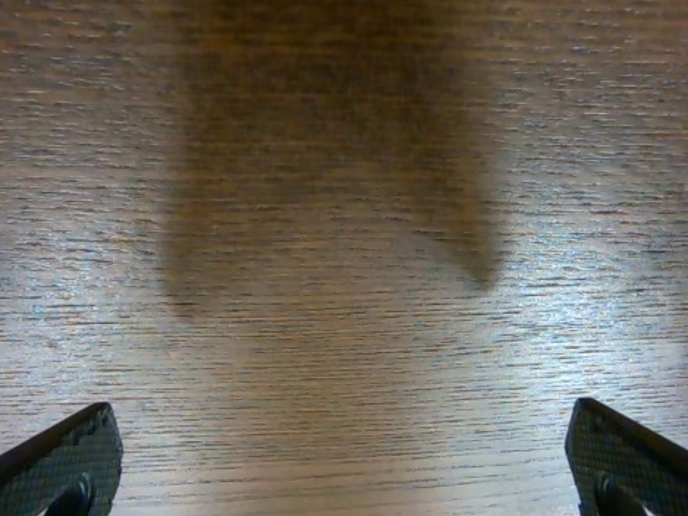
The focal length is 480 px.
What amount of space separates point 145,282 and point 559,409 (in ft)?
0.37

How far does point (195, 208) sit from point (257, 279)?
0.02 metres

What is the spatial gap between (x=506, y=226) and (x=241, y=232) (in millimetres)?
52

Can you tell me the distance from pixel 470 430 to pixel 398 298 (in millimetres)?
56

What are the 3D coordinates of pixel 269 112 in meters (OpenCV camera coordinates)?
(-0.012, -0.024, 0.079)

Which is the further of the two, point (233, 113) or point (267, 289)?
point (267, 289)

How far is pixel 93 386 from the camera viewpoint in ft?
0.39

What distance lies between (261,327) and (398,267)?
1.34 inches

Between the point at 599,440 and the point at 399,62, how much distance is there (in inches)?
2.91

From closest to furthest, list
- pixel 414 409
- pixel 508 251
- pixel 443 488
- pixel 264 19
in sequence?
pixel 264 19
pixel 508 251
pixel 414 409
pixel 443 488

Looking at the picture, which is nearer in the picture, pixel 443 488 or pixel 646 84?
pixel 646 84

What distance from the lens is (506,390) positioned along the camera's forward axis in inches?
4.91

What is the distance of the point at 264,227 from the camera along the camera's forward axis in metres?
0.09

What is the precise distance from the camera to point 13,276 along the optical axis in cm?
9.7

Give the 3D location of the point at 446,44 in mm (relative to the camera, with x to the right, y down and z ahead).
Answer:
(16, -34, 74)

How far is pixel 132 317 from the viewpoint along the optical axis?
10.5cm

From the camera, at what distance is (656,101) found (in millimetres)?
81

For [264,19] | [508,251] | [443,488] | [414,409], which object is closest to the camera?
[264,19]

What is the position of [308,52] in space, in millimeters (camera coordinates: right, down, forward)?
(-6, -32, 74)

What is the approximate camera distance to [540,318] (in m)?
0.11

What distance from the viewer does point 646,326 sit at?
0.11m

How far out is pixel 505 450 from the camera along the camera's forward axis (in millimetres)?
142

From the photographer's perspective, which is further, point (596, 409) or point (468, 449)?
point (468, 449)
